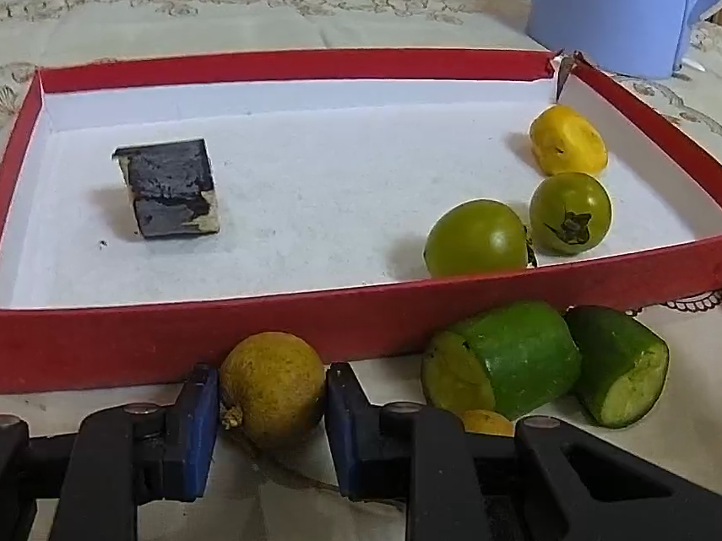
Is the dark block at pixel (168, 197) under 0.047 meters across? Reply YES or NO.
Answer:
YES
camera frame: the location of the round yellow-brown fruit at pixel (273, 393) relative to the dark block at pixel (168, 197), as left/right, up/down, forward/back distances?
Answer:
0.036 meters right, 0.047 meters down and 0.082 meters back
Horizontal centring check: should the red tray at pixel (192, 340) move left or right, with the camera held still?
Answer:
right
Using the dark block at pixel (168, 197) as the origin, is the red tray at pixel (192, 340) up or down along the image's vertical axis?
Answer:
down
